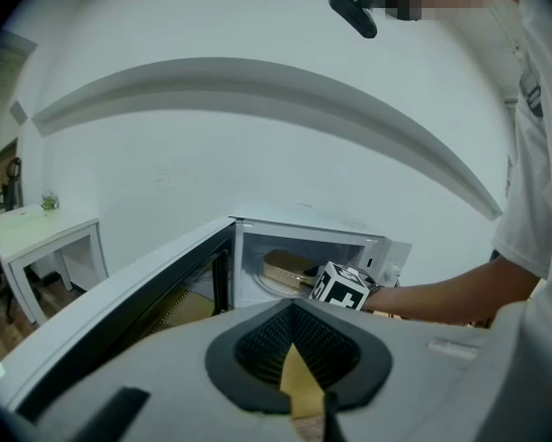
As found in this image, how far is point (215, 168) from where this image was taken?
2.015 ft

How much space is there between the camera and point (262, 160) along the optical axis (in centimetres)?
61.8

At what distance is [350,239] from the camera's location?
311 millimetres

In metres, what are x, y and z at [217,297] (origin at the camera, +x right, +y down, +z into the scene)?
(-0.113, 0.147, 0.266)

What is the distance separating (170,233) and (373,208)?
1.02 metres

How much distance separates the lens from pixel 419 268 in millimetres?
827

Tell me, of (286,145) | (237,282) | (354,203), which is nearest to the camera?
(237,282)

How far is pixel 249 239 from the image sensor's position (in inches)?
22.69

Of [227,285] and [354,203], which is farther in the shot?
[354,203]

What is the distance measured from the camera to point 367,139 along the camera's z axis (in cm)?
61.0

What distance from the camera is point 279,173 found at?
63.5 centimetres

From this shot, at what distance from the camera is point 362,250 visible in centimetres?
32.9

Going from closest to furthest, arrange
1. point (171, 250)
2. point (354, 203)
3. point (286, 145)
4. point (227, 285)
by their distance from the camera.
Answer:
point (171, 250) < point (227, 285) < point (286, 145) < point (354, 203)

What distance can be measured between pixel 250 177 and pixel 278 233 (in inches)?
16.08

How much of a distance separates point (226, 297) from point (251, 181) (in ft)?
1.57

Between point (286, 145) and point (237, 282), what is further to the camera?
point (286, 145)

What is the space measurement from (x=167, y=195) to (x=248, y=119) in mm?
489

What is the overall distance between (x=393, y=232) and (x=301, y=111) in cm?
80.0

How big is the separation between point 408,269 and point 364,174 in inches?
30.45

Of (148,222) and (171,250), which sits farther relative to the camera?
(148,222)

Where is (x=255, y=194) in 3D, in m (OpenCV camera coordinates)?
(-0.089, -0.113, 0.651)

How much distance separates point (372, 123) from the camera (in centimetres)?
59.1

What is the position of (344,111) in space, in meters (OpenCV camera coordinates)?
(0.303, -0.504, 0.576)
